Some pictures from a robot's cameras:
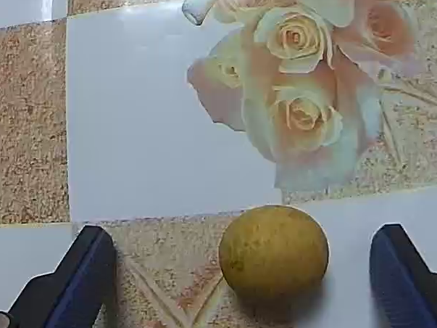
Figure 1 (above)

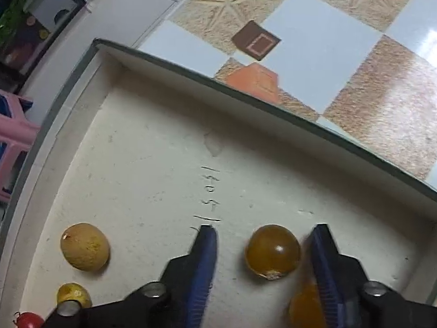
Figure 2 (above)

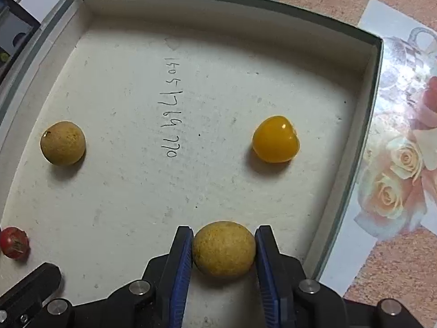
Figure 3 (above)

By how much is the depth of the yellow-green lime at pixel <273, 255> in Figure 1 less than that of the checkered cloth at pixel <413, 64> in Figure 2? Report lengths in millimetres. 44
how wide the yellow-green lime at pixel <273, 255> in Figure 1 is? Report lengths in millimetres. 26
